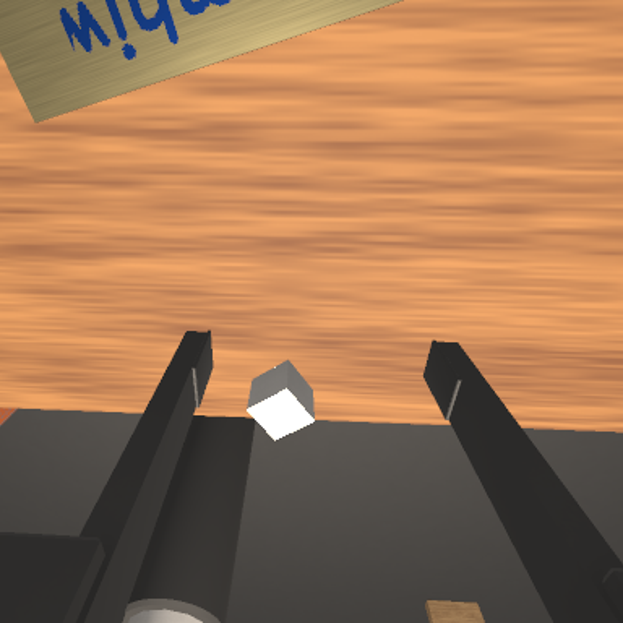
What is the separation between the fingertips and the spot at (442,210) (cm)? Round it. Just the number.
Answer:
9
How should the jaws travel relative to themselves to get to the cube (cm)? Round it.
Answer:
1 to the left, 6 down, 5 forward
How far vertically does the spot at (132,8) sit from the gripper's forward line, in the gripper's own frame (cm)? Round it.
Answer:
10 up
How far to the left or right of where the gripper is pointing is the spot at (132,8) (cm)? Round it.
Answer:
7 to the left
